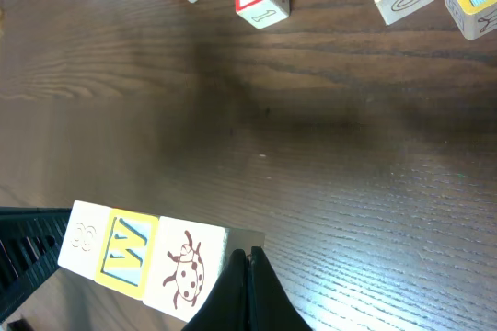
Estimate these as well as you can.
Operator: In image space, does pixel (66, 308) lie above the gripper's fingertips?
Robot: No.
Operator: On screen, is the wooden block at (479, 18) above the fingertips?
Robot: Yes.
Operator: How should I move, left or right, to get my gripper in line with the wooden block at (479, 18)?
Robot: Right.
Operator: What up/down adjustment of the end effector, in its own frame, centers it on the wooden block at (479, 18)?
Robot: Up 7.6 cm.
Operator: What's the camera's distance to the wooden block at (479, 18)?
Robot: 13.8 cm.
